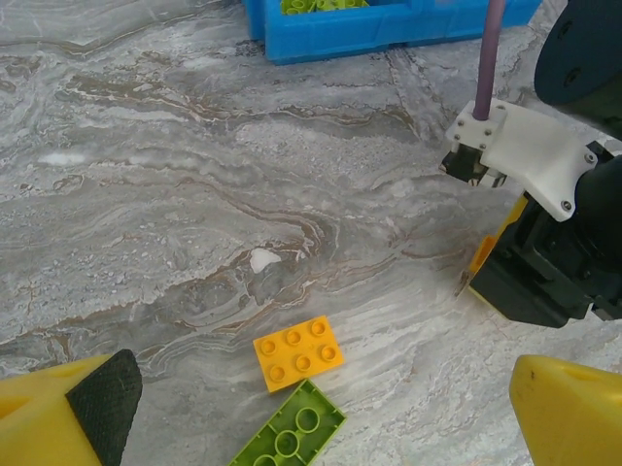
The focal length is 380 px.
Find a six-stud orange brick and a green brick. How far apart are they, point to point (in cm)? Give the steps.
Six-stud orange brick: at (297, 352), depth ≈ 22.8 cm
Green brick: at (289, 433), depth ≈ 20.7 cm
Gap in the image plane ≈ 3.8 cm
Depth gap = 22.8 - 20.7 = 2.1 cm
Straight-line distance = √(gap in the image plane² + depth gap²) = √(3.8² + 2.1²) = 4.3 cm
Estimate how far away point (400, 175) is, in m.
0.330
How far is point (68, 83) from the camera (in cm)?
33.6
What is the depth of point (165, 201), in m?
0.290
